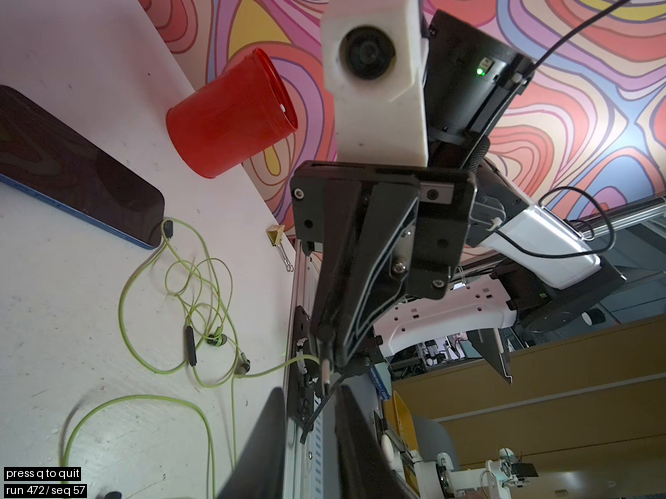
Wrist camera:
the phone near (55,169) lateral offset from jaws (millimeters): 201 left
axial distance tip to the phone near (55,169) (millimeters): 160
